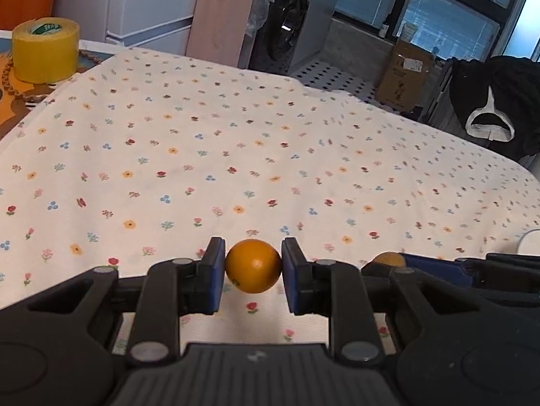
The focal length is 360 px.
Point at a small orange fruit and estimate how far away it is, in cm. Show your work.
Position in the image: (252, 266)
Edge pixels: (234, 284), (272, 246)
Apparent size = √((272 - 234)² + (284 - 246)²) = 54 px
Actual size ≈ 2.1 cm
Depth = focal length × actual size / apparent size = 360 × 2.1 / 54 = 14.0 cm
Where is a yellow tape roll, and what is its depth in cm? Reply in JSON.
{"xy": [45, 46], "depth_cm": 31.3}
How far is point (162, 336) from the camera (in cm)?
6.5
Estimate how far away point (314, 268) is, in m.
0.111
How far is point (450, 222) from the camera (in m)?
0.312
